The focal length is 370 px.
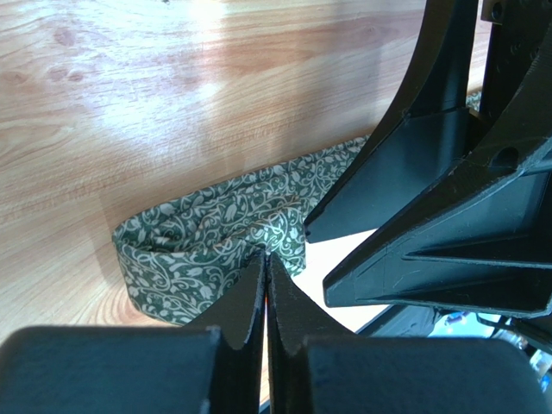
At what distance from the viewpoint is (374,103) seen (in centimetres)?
21.9

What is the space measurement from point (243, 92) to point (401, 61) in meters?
0.112

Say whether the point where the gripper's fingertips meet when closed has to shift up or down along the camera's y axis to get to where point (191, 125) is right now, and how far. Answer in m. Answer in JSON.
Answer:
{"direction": "up", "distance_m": 0.052}

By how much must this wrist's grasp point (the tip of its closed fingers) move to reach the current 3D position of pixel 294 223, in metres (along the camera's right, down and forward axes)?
(0.012, -0.013, 0.007)

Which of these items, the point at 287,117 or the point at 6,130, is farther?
the point at 287,117

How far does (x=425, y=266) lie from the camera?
13.9 centimetres

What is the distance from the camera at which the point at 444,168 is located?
0.173 metres

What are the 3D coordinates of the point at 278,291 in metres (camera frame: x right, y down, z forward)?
(0.001, 0.022, 0.098)

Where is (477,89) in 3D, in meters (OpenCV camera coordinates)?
(0.158, -0.092, 0.293)

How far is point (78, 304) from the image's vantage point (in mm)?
151

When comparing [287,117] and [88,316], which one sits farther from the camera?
[287,117]

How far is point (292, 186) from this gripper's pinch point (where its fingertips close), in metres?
0.050

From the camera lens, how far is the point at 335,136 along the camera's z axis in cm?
20.9

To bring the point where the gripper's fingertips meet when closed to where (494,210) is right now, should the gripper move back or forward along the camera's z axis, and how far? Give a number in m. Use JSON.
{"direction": "back", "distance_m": 0.023}

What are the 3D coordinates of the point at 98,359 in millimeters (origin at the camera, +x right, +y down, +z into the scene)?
(-15, 13, 32)

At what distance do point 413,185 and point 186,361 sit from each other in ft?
0.532

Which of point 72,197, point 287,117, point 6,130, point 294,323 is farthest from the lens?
point 287,117

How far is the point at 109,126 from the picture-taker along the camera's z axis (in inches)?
5.05

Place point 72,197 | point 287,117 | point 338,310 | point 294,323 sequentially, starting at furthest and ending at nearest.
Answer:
point 338,310
point 287,117
point 72,197
point 294,323

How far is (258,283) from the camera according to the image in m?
0.106

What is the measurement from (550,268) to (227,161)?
128 mm

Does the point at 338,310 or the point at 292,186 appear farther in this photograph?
the point at 338,310

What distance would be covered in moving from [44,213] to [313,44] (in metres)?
0.131

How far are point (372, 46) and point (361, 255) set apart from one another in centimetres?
12.0

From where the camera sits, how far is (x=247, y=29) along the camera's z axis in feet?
0.477

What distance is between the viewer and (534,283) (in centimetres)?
13.5

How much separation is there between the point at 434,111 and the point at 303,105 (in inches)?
2.36
